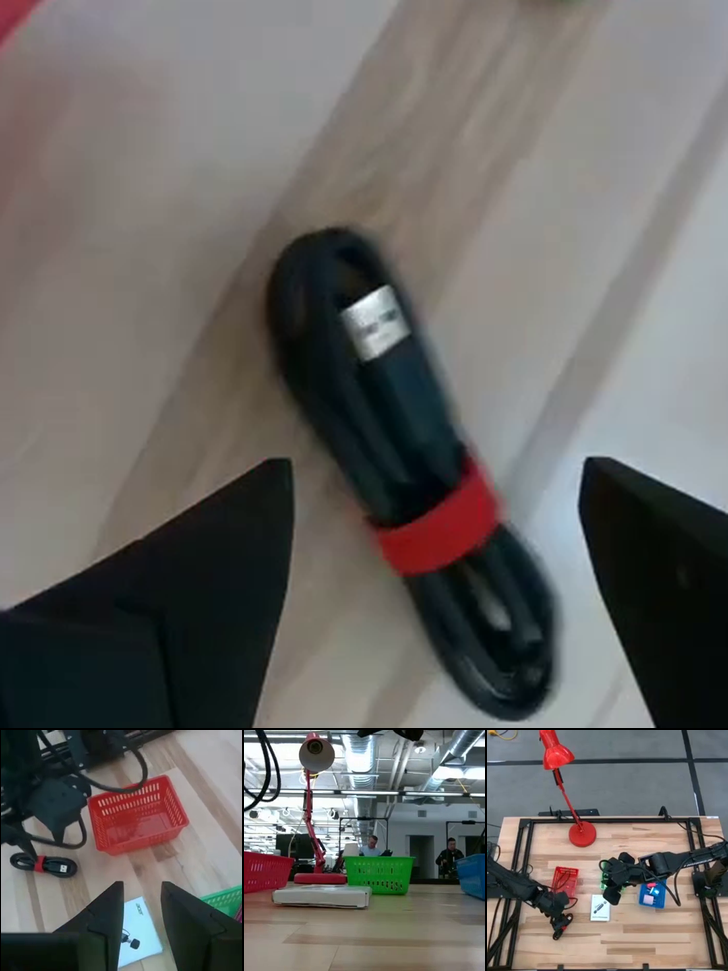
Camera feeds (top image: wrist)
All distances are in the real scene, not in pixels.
Query: Tell me how far it is between the spot at (298, 197) and the spot at (390, 331).
Result: 3.6 centimeters.
Query: Tell me how far it is between the spot at (665, 681) and the spot at (528, 65).
Result: 14.1 centimeters.
Query: Tell me how far it is between the spot at (46, 445) and the spot at (127, 423).
Result: 1.6 centimeters.
Query: Need depth of the spot at (46, 445) from the camera.
Result: 13.7 centimeters.
Query: How far away from the viewer does the spot at (127, 423) sit?
Result: 14.2 centimeters.
Query: Let me know how far beyond the spot at (390, 331) the spot at (708, 369) sits along the viewing direction.
Result: 6.6 centimeters.
Query: Which object lies further away from the lens, the spot at (528, 65) or the spot at (665, 681)?
Result: The spot at (528, 65).
Query: What's the depth to the spot at (298, 197)?
Result: 14.8 centimeters.
